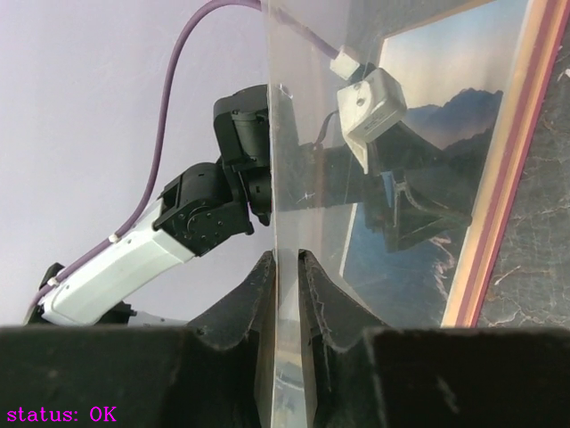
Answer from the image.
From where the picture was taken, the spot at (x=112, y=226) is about 31.5 inches away.
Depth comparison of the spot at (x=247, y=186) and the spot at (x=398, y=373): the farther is the spot at (x=247, y=186).
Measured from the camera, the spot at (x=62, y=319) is 16.7 inches away.
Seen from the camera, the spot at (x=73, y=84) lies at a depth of 29.4 inches.
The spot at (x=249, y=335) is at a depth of 2.8 inches.
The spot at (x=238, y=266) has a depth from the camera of 34.5 inches.
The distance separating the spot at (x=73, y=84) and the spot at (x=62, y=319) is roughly 20.2 inches.
